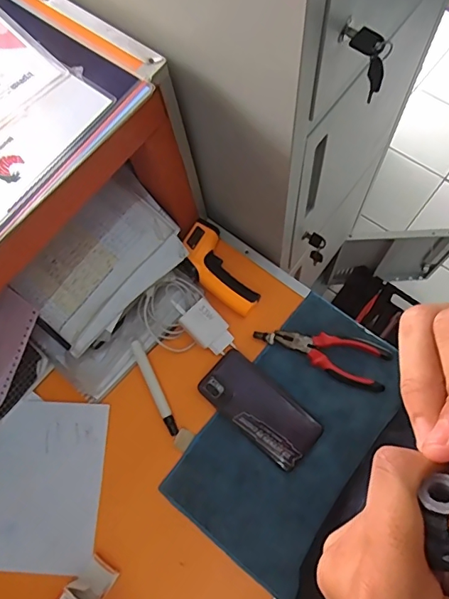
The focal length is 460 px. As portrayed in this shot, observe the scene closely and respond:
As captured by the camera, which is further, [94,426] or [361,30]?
[94,426]

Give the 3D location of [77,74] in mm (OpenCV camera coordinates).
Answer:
(-137, -210, 432)

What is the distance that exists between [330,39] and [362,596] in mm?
394

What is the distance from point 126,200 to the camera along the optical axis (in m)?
0.60

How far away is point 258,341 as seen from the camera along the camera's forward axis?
2.126ft

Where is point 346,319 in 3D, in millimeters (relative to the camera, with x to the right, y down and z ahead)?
(171, 27, 651)

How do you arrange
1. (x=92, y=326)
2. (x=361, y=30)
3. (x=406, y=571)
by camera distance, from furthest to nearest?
(x=92, y=326)
(x=361, y=30)
(x=406, y=571)

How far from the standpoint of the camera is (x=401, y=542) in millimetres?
157

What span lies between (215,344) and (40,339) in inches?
9.73

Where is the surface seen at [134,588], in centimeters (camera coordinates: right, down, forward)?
(-11.0, 35.3, 56.6)

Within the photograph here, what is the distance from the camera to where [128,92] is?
421 millimetres

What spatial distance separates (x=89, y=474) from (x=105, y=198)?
365 mm

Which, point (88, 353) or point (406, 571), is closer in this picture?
point (406, 571)

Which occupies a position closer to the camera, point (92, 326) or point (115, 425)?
point (92, 326)

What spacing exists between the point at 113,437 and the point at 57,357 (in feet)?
0.45

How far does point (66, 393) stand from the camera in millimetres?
648

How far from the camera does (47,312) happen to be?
58.5cm

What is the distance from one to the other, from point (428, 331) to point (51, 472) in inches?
23.07

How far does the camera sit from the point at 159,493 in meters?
0.60

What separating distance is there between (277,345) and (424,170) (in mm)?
1337

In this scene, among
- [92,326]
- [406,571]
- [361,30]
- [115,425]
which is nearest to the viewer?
[406,571]

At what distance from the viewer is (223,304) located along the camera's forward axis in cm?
66.6

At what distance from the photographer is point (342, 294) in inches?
60.56
